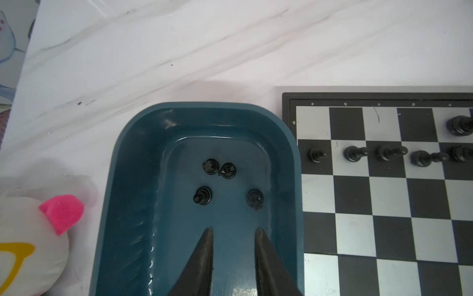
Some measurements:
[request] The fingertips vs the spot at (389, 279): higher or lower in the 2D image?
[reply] higher
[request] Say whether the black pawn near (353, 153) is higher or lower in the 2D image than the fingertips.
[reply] higher
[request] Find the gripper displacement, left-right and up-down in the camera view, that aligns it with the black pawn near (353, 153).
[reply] right: 4.9 in, then up: 0.1 in
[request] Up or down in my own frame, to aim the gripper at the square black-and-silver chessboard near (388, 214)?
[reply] down
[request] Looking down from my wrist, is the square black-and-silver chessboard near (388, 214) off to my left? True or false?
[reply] false
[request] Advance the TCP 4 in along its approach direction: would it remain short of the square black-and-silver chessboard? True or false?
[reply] false
